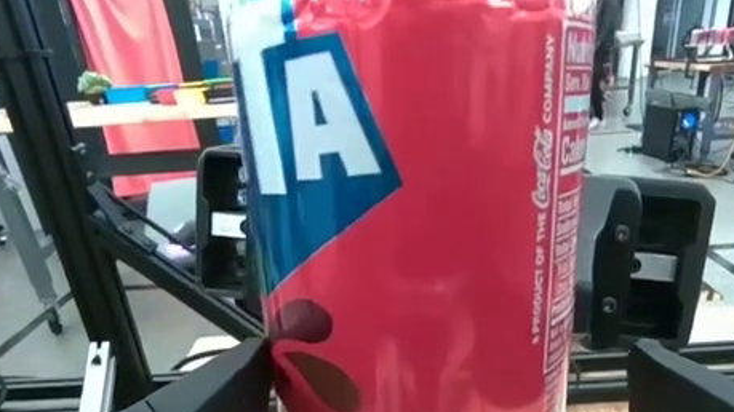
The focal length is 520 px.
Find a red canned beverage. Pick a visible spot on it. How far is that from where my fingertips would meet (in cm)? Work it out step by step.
Where the fingertips would meet: pixel (454, 362), depth ≈ 10.9 cm
Red canned beverage: pixel (414, 83), depth ≈ 7.3 cm
Forward = object depth − fingertip depth = 7.3 − 10.9 = -3.6 cm
Right of the fingertips ≈ -0.9 cm
Down from the fingertips ≈ -4.6 cm
Total distance = √(forward² + right² + down²) = √((-3.6)² + (-0.9)² + (-4.6)²) = 5.9 cm
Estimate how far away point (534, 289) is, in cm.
8.9
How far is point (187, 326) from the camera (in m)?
2.435
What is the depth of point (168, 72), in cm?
355.2
